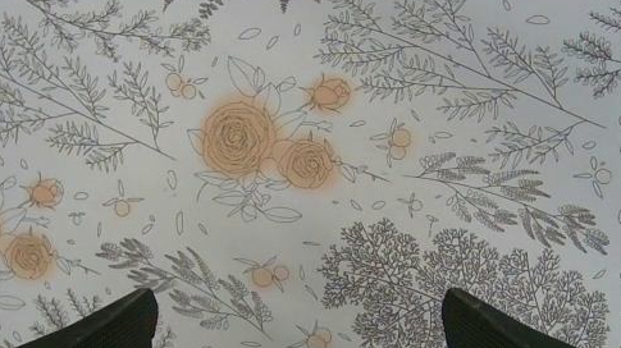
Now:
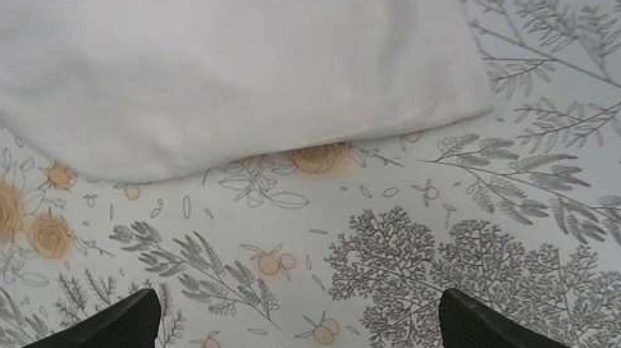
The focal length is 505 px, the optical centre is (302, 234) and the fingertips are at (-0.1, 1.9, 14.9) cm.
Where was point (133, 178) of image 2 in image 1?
[125, 195]
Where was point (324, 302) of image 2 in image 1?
[317, 311]
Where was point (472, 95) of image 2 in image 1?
[448, 118]
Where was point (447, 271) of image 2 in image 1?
[431, 277]
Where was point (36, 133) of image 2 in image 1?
[20, 151]
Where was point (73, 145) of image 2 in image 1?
[60, 163]
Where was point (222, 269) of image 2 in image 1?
[215, 283]
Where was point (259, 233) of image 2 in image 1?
[253, 247]
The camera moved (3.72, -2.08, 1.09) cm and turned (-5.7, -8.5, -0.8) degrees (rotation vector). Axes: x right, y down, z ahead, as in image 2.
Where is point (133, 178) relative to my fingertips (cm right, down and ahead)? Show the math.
In image 1: (125, 195)
Lens distortion: small
Corrected for the turn = (125, 195) rotated by (5.7, 8.5, 0.8) degrees = (205, 144)
Parallax in x = 205 - 133 = 72 px
Pixels from centre = 205 - 302 = -97 px
Depth = (focal length * move right - pixels from centre * move ahead) / parallax = (505 * 3.72 - (-97) * 1.09) / 72 = (1878.6 - (-105.73)) / 72 = 1984.33 / 72 = 27.6 cm
Right of the camera = (x - centre x) * depth / focal length = (133 - 302) * 27.6 / 505 = -9.2 cm
Down from the camera = (y - centre y) * depth / focal length = (178 - 234) * 27.6 / 505 = -3.1 cm
From the fingertips = (right, down, depth) - fingertips = (-9.2, -3.1, 27.6) - (-0.1, 1.9, 14.9) = (-9.1, -5.0, 12.7) cm
Between the fingers? no
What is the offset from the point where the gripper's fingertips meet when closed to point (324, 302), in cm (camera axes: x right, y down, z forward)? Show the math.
In image 1: (317, 311)
Lens distortion: small
Corrected for the turn = (317, 311) rotated by (5.7, 8.5, 0.8) degrees = (392, 262)
Parallax in x = 392 - 324 = 68 px
Pixels from centre = 392 - 302 = 90 px
Depth = (focal length * move right - pixels from centre * move ahead) / parallax = (505 * 3.72 - 90 * 1.09) / 68 = (1878.6 - 98.1) / 68 = 1780.5 / 68 = 26.2 cm
Right of the camera = (x - centre x) * depth / focal length = (324 - 302) * 26.2 / 505 = 1.1 cm
Down from the camera = (y - centre y) * depth / focal length = (302 - 234) * 26.2 / 505 = 3.5 cm
From the fingertips = (right, down, depth) - fingertips = (1.1, 3.5, 26.2) - (-0.1, 1.9, 14.9) = (1.2, 1.6, 11.3) cm
Between the fingers? no
